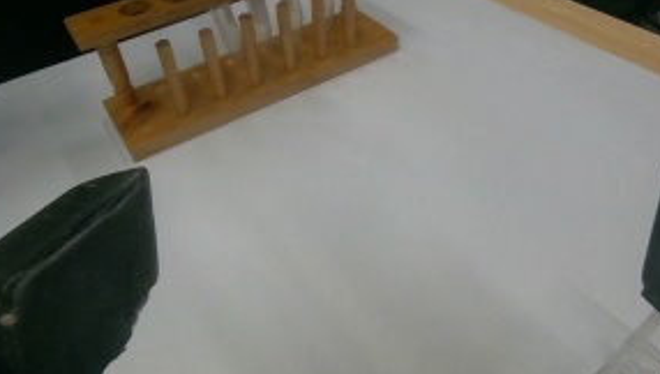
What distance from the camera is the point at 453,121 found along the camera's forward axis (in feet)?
1.212

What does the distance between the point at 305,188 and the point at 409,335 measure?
12.0cm

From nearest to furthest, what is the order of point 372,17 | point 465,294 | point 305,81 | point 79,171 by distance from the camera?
point 465,294 → point 79,171 → point 305,81 → point 372,17

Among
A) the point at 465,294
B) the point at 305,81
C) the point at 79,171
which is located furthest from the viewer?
the point at 305,81

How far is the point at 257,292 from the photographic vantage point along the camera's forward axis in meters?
0.281

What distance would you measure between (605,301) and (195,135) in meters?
0.286

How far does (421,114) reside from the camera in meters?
0.377

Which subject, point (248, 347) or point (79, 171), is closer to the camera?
point (248, 347)

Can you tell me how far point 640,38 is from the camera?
0.467 metres

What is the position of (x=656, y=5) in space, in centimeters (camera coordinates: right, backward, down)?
(101.7, -148.8, -56.4)

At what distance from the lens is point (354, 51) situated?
414 millimetres

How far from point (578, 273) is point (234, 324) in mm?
189

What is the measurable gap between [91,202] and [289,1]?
0.342 meters

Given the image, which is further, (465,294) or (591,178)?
(591,178)

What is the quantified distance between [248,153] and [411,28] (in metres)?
0.211

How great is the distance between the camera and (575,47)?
42.6 centimetres

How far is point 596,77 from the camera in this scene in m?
0.395

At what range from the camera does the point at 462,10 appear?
0.481m

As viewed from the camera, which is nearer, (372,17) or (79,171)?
(79,171)

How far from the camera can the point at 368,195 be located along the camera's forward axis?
32.5cm

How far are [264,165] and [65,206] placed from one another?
276 mm

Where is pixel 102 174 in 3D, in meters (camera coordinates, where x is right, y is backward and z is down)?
(-0.157, -0.353, -0.009)

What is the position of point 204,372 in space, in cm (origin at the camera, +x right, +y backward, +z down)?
(-6.1, -25.1, 9.0)
